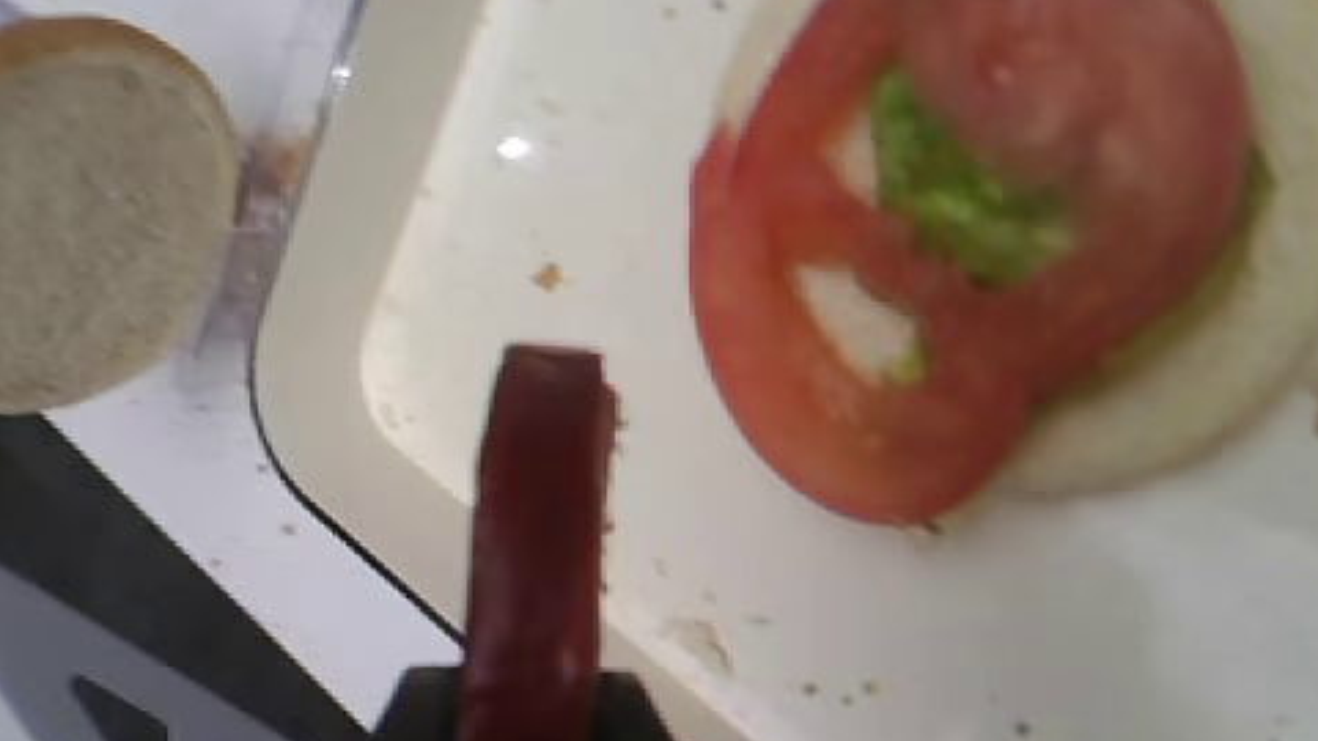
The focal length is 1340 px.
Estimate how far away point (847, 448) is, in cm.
21.3
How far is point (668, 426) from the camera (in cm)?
25.4
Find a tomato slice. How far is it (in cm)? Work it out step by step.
Position in the image: (1053, 34)
Opposite edges: (802, 30), (1107, 353)
Size in pixels = sqrt((1107 - 802)^2 + (353 - 30)^2) = 444 px
Physical size ≈ 6.5 cm
Depth = focal length * physical size / size in pixels = 1340 * 6.5 / 444 = 19.6 cm
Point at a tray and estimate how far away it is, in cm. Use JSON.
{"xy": [1118, 706], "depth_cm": 21.4}
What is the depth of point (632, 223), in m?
0.252
